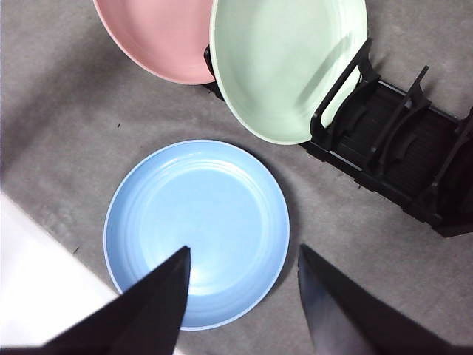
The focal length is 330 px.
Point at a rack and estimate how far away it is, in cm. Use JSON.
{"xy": [399, 148], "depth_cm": 36.2}
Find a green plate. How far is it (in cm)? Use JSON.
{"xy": [288, 60], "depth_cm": 35.6}
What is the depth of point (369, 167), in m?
0.34
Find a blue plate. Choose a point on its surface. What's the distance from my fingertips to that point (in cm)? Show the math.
Where the fingertips would meet: pixel (245, 256), depth ≈ 12.3 cm
Blue plate: pixel (196, 230), depth ≈ 37.3 cm
Forward = object depth - fingertip depth = 37.3 - 12.3 = 25.0 cm
Right of the fingertips ≈ -5.3 cm
Down from the fingertips ≈ 3.1 cm
Distance = sqrt(forward^2 + right^2 + down^2) = sqrt(25.0^2 + (-5.3)^2 + 3.1^2) = 25.7 cm
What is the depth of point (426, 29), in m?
0.41
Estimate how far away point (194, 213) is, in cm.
37.8
